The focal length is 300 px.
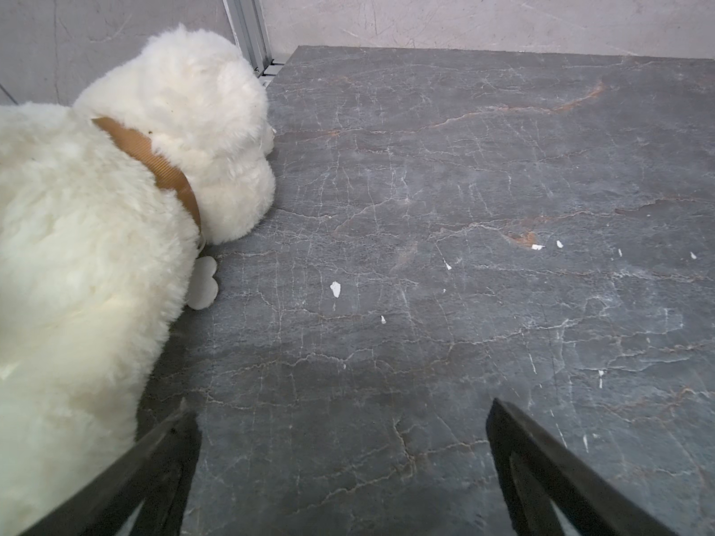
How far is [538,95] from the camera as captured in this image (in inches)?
11.36

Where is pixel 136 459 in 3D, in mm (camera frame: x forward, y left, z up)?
(72, 54, -44)

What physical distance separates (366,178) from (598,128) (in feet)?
0.657

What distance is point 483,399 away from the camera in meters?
0.148

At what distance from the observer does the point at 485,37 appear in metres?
0.347

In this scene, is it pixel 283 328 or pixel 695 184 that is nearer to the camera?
pixel 283 328

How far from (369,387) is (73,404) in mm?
118

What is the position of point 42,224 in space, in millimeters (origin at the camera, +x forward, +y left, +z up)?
(103, 114, 15)

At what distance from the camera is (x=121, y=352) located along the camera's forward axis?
119 millimetres

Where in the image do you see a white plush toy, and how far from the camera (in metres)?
(56, 255), 0.106 metres

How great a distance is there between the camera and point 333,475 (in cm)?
13.4

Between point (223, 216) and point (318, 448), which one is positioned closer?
point (318, 448)

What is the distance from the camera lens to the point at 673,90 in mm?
281

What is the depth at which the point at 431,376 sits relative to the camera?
0.155 m

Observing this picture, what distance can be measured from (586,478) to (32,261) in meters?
0.176

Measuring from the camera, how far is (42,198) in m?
0.104

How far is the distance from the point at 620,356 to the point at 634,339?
0.045 ft

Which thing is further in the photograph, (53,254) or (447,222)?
(447,222)
